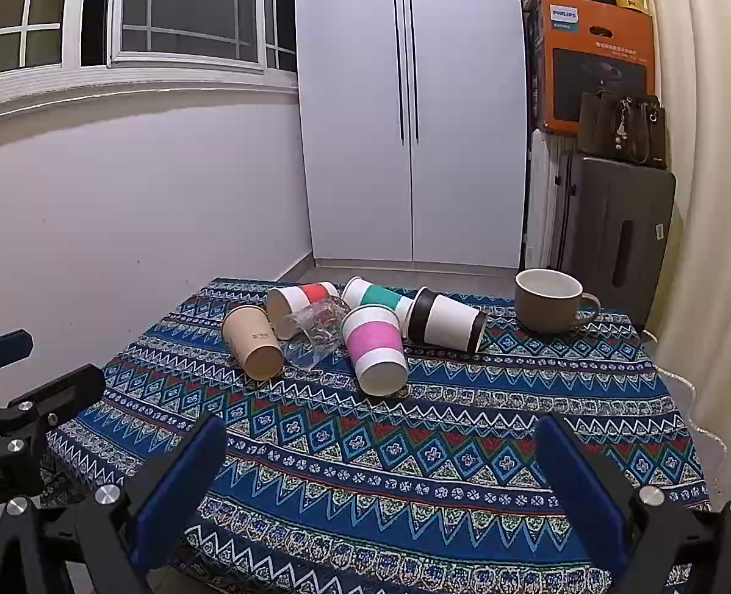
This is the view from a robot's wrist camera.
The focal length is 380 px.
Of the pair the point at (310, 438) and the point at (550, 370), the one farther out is the point at (550, 370).
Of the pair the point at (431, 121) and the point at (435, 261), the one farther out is the point at (435, 261).
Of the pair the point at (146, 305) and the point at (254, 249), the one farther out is the point at (254, 249).
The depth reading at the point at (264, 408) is 40.1 centimeters.
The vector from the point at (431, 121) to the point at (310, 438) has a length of 144.3 centimeters.
